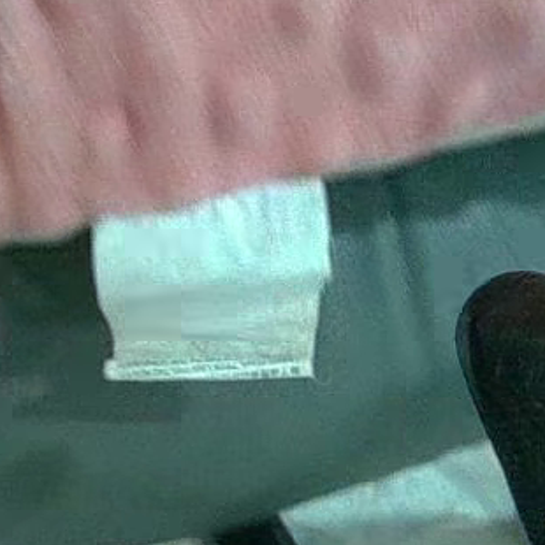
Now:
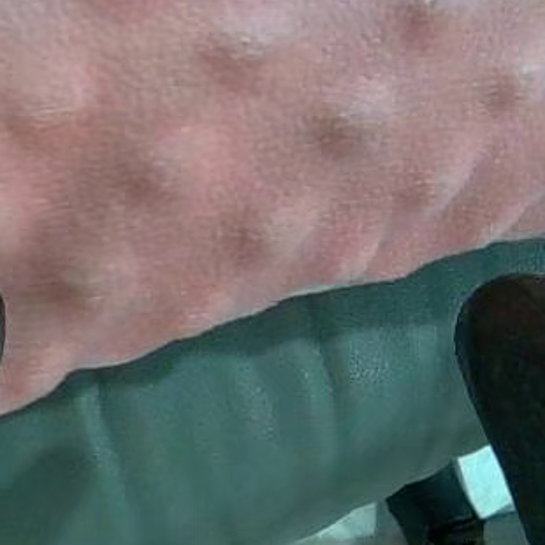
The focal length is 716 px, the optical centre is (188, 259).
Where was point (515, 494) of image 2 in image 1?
on the gripper
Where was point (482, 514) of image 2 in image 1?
out of view
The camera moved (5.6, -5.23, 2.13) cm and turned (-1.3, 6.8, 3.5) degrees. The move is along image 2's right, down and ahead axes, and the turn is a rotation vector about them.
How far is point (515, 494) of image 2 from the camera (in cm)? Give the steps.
Same point in image 1: it moves with the camera, so can't triangulate
Estimated depth: about 8.9 cm
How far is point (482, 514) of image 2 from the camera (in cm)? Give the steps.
Same point in image 1: out of view, so can't triangulate
Estimated depth: about 68.7 cm
